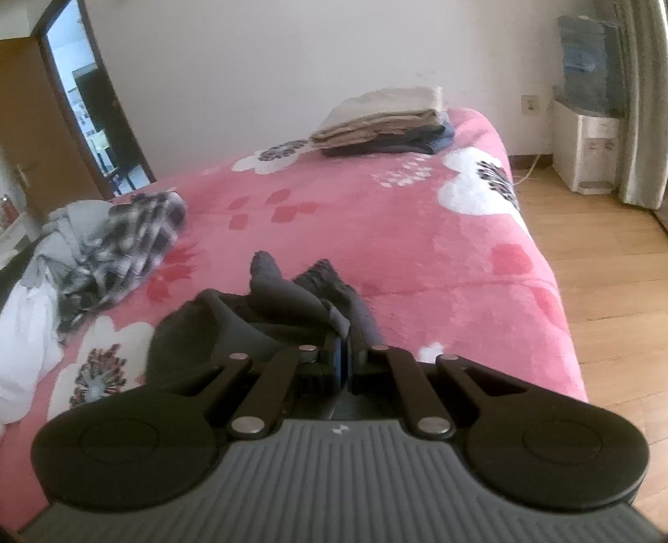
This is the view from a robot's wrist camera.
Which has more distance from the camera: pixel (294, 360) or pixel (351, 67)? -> The farther one is pixel (351, 67).
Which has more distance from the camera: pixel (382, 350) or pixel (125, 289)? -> The farther one is pixel (125, 289).
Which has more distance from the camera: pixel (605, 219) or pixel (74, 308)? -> The farther one is pixel (605, 219).
